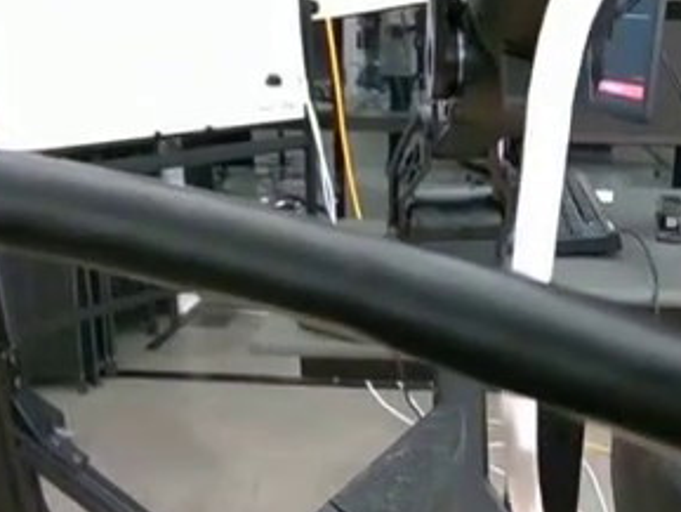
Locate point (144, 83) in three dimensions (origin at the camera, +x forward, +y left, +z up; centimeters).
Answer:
(283.5, 65.8, 59.1)

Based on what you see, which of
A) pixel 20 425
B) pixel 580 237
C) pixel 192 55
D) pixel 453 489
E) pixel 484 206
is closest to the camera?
pixel 453 489

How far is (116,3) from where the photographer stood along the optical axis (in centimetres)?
272.0

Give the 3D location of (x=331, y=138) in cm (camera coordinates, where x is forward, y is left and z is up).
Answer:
(339.0, 2.3, 50.5)

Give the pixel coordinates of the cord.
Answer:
(550, 142)

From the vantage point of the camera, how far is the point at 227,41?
3.01 meters

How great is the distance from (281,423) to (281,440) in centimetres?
10.7

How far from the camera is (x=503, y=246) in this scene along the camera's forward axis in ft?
1.77

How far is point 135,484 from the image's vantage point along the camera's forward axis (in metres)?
2.30

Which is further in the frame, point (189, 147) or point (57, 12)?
point (189, 147)

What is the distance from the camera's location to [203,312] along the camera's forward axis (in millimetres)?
3609

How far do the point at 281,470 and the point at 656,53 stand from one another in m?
1.75

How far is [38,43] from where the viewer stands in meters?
2.59

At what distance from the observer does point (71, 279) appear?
2852mm

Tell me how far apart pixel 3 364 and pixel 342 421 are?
2.05m

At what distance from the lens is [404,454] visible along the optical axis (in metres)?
0.09

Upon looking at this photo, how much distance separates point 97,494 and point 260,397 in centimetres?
216.9

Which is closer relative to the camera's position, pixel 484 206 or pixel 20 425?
pixel 484 206
